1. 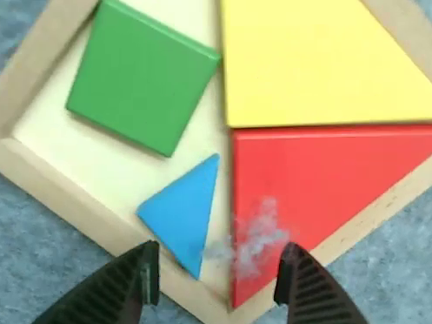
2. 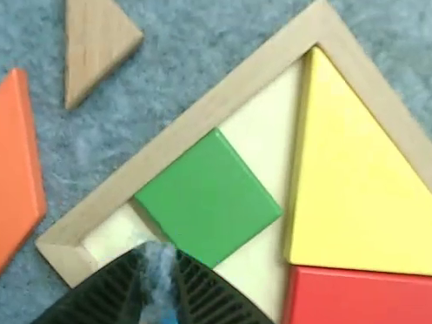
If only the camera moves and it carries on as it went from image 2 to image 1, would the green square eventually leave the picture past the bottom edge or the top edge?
the top edge
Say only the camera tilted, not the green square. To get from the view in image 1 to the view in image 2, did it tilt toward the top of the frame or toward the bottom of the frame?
toward the top of the frame
